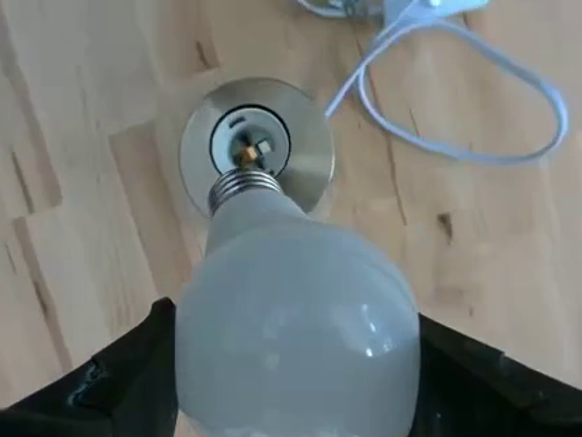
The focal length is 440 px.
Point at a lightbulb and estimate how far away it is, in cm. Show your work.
Pixel: (297, 341)
Edges: (182, 302), (418, 370)
Span in pixels = sqrt((418 - 182)**2 + (370 - 302)**2) = 246 px
True span ~ 4.9 cm
Distance from the camera = focal length * true span / span in pixels = 440 * 4.9 / 246 = 8.8 cm
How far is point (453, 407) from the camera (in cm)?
7.3
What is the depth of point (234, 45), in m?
0.284
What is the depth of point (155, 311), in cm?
9.7
